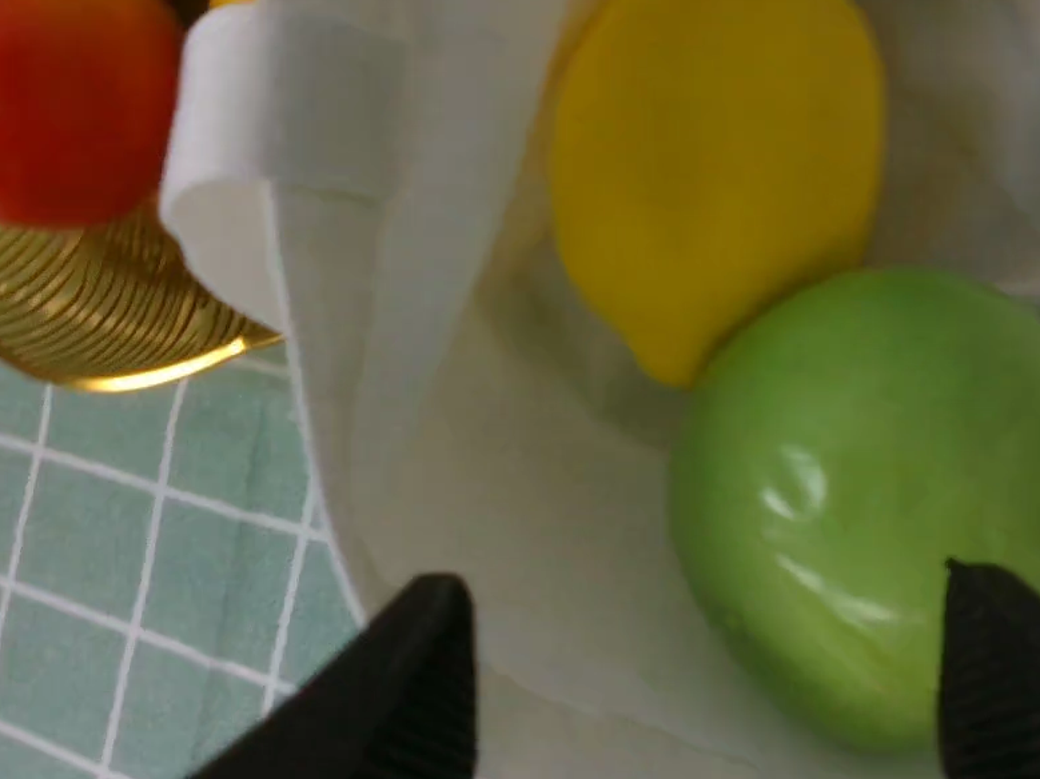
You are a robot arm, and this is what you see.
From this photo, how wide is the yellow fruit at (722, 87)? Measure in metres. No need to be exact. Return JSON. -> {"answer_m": 0.07}
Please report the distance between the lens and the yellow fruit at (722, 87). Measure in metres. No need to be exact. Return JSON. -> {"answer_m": 0.21}
